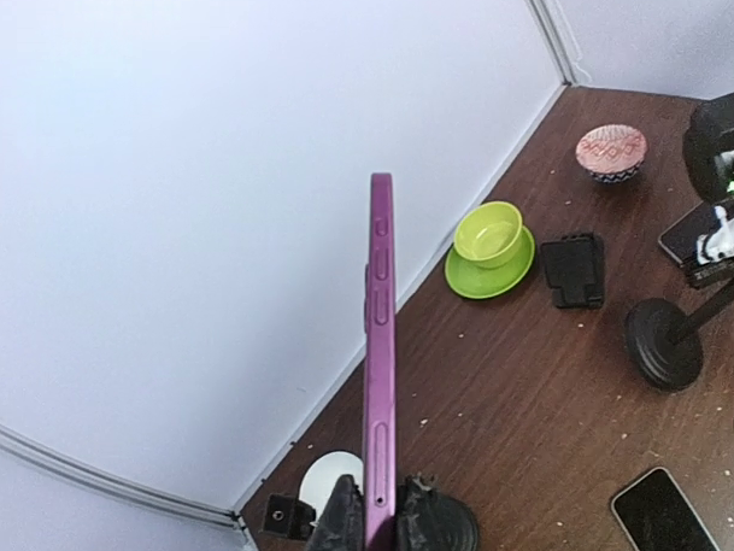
<question>camera distance: pixel (656, 456) less than pixel (700, 98)? Write 1 for yes and 0 for no.</question>
<answer>1</answer>
<question>Depth reading at pixel (357, 24)? Tell me briefly.</question>
<answer>That's 520 mm.</answer>
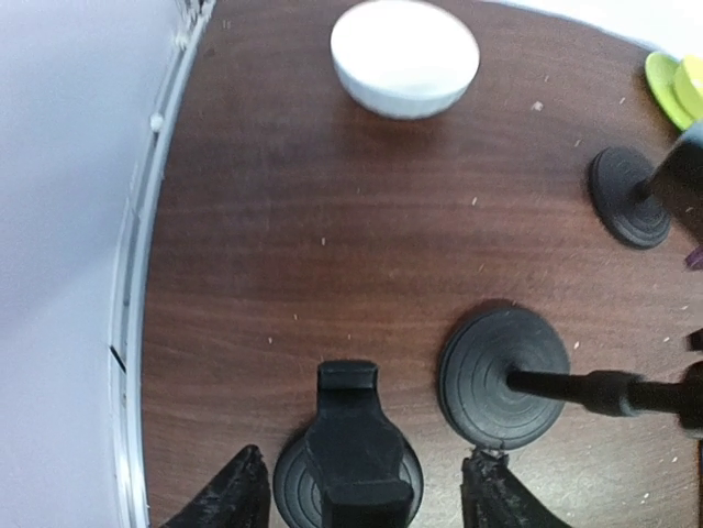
<question>camera distance: pixel (193, 218) less than pixel (177, 62)? Write 1 for yes and 0 for no.</question>
<answer>1</answer>
<question>Depth reading at pixel (132, 267)? Tell me briefly.</question>
<answer>That's 321 mm.</answer>
